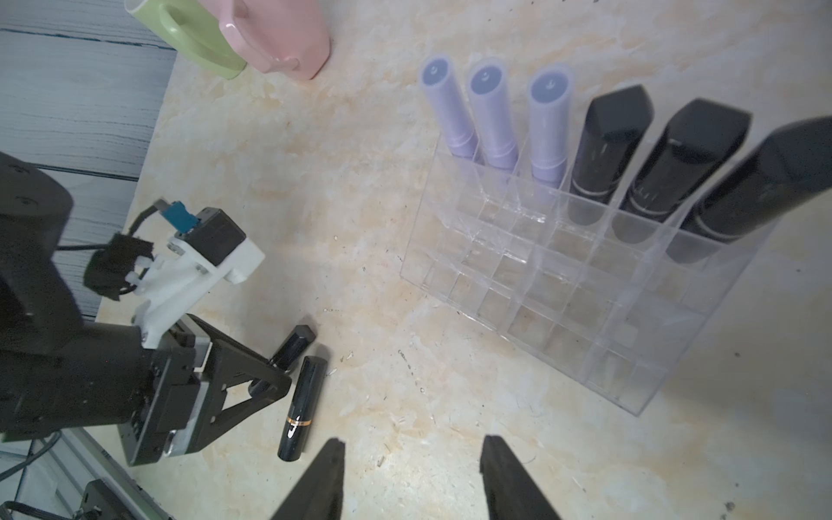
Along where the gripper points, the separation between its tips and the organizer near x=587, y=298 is 4 in.
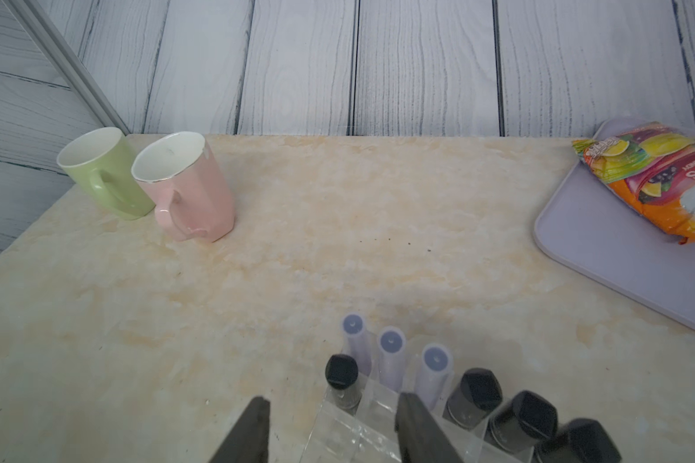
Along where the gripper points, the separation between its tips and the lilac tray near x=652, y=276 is 6 in.
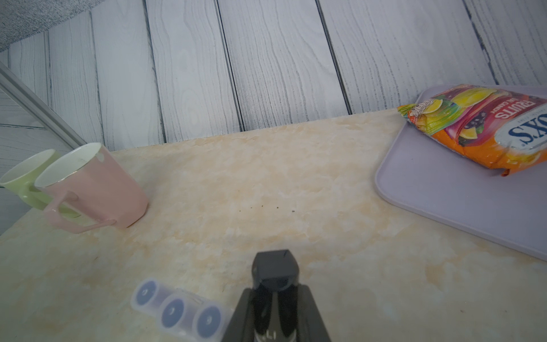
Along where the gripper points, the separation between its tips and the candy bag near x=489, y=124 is 6 in.
